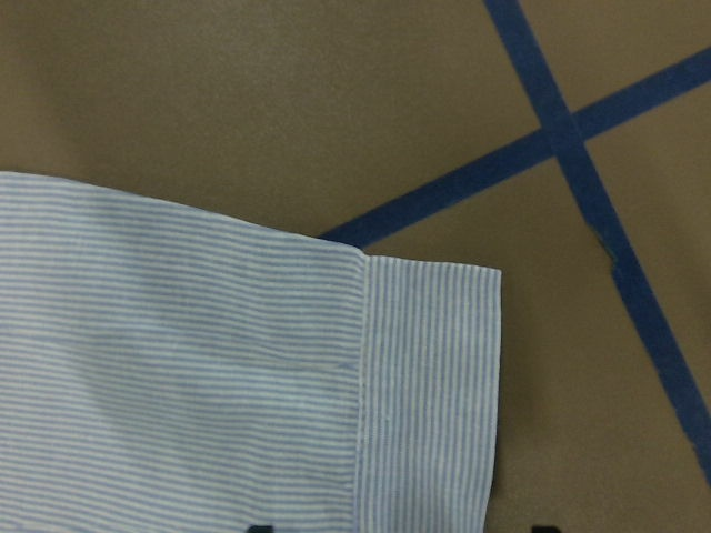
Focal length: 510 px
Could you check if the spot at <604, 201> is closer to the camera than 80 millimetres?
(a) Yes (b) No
(b)
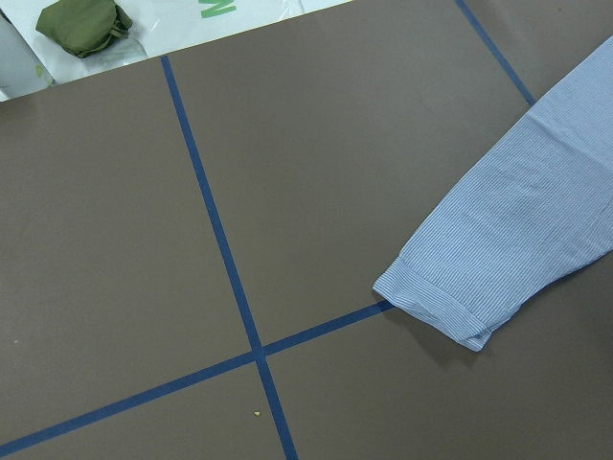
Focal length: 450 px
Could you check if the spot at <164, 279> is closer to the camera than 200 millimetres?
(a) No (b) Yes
(a)
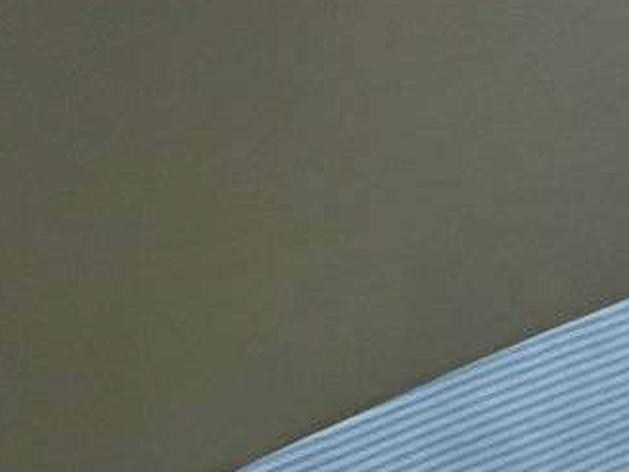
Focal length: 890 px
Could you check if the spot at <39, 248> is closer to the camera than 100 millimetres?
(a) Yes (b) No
(b)
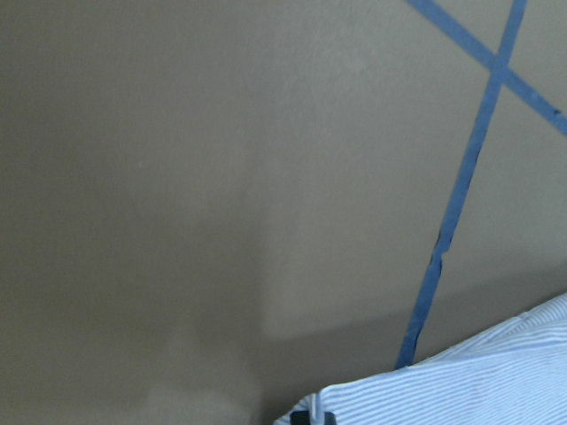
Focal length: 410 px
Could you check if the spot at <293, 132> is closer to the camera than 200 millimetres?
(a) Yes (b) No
(a)
